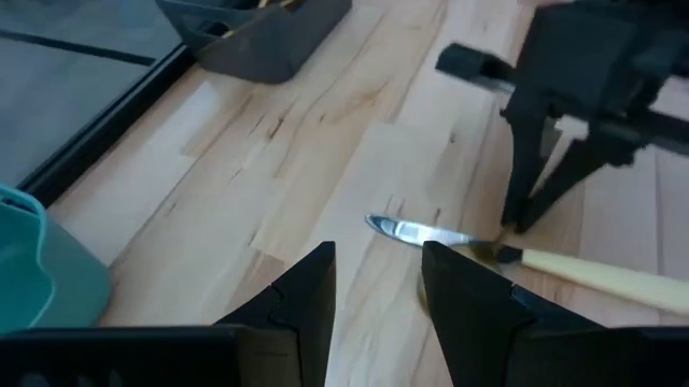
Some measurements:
Q: Operator question: is the knife located at x=659, y=291 to the gripper's left in this view?
A: No.
Q: Relative to the gripper, how far over to the left or right is the blade located at x=412, y=232? [inches]
A: 1.4 inches right.
Q: How far sideways must you move the gripper to be aligned with the teal bin located at x=54, y=277? [inches]
A: 6.8 inches left.
